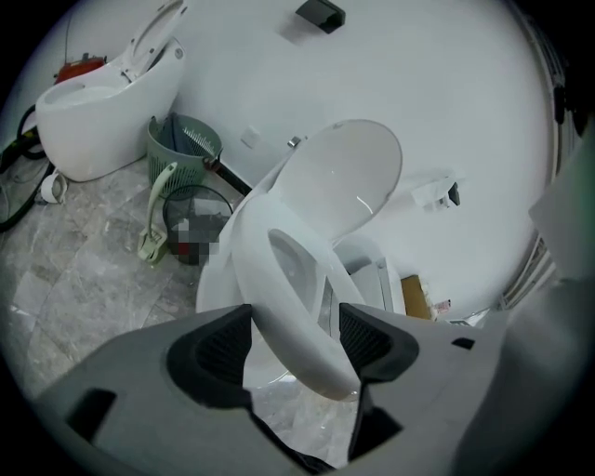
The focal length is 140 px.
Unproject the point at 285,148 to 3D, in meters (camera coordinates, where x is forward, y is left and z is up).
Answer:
(0.697, 0.066, 0.488)

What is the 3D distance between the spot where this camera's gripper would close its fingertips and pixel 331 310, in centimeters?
109.8

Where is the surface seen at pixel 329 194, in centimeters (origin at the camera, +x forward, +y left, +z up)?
(46.5, -10.9, 14.5)

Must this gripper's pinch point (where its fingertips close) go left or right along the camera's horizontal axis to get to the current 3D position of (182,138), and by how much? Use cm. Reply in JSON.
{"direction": "left", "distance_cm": 61.0}

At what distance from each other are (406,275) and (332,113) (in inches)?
61.22

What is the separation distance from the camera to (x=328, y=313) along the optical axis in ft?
3.339

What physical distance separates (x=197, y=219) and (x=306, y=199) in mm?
581

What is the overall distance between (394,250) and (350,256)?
14.87 inches

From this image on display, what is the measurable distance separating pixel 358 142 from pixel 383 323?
477mm

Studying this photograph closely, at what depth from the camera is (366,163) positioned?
0.397 metres

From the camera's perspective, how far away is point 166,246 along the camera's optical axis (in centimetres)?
46.5

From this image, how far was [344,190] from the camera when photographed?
45.3cm

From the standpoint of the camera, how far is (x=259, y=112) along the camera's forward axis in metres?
0.580

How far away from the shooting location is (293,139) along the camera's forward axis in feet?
1.297

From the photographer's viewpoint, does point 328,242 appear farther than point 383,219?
No

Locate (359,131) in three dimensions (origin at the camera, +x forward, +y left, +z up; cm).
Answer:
(34.5, -18.5, 31.8)

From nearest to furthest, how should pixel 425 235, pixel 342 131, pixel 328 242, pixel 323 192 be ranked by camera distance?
pixel 342 131
pixel 323 192
pixel 328 242
pixel 425 235

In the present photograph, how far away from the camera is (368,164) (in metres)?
0.399

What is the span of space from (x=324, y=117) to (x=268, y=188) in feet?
1.631

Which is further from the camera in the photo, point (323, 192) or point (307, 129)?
point (307, 129)

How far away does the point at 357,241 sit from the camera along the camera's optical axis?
3.468 ft

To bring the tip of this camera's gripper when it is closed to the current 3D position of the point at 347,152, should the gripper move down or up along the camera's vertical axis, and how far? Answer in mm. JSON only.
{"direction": "up", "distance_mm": 317}

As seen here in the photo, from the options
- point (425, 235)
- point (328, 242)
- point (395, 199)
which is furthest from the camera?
point (425, 235)

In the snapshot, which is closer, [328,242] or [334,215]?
[334,215]

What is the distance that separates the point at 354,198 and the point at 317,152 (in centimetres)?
20.0

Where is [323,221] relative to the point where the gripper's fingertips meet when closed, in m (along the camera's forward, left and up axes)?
(0.409, -0.090, 0.110)

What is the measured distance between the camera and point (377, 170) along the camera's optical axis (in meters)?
0.406
